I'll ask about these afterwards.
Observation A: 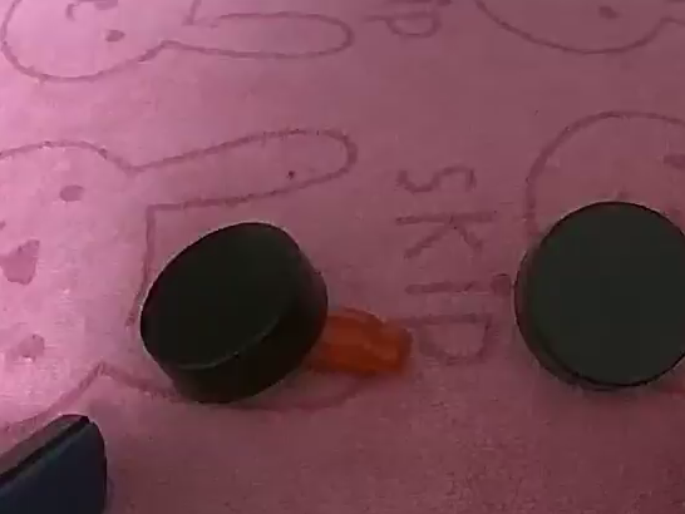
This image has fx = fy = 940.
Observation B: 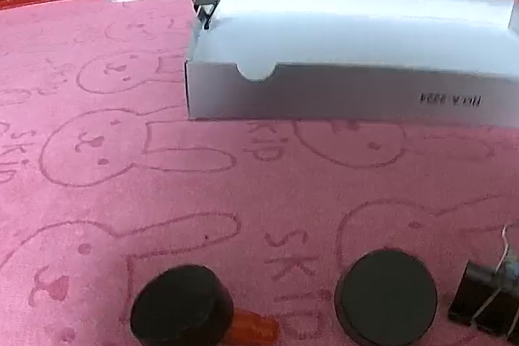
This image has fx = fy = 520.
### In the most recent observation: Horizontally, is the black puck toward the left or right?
right

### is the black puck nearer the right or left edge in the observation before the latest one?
left

